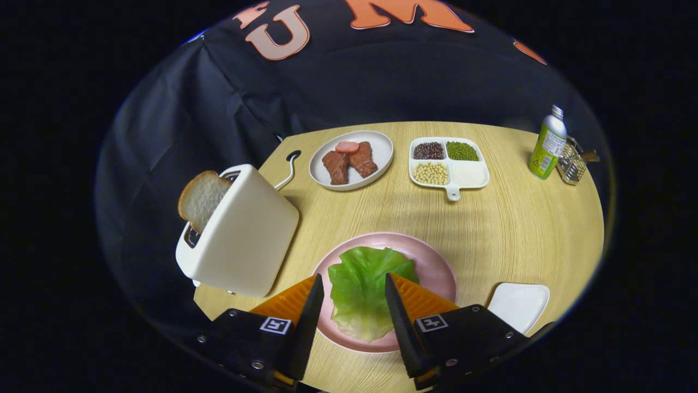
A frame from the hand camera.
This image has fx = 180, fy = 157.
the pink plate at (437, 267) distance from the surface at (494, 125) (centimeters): 56.8
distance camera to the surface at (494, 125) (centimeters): 40.1
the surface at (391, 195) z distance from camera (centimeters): 33.4
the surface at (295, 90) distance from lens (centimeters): 60.5
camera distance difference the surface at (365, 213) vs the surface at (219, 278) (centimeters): 15.3
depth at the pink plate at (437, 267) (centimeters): 21.0
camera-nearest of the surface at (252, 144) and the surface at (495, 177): surface at (495, 177)
